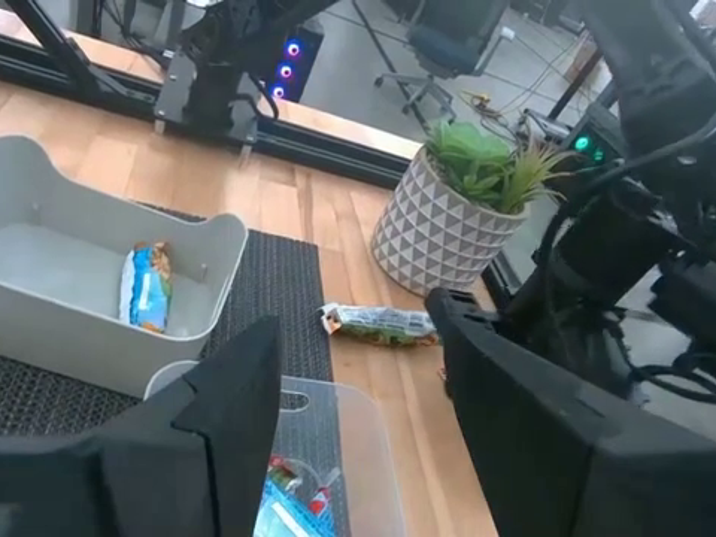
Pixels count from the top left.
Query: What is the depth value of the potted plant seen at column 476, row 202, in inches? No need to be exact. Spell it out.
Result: nineteen inches
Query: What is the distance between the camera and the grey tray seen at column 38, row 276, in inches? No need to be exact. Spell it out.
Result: fourteen inches
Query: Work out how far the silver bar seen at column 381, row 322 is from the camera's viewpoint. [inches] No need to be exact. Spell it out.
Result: eighteen inches
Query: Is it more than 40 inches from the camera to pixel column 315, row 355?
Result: no
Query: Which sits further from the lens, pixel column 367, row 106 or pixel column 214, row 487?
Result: pixel column 367, row 106
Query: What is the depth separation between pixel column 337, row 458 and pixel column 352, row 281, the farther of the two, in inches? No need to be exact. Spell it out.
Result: six inches
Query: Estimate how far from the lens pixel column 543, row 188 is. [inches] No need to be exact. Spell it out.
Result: twenty inches
